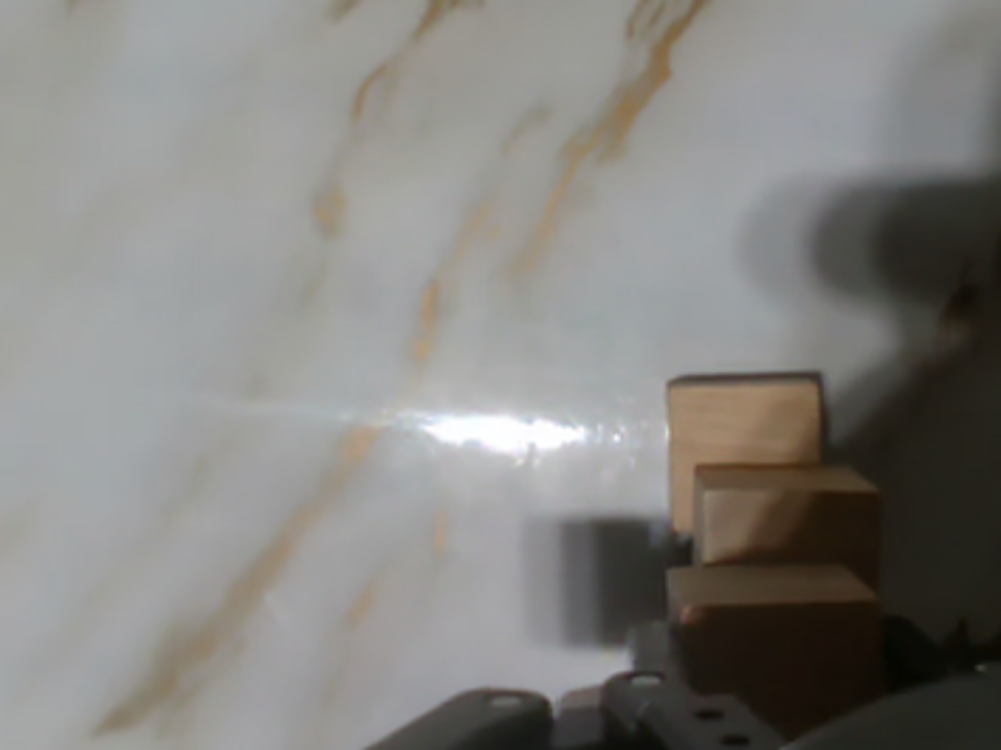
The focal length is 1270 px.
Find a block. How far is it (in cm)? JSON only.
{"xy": [745, 421], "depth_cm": 25.0}
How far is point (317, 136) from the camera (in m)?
0.289
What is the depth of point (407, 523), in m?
0.288
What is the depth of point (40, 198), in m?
0.294
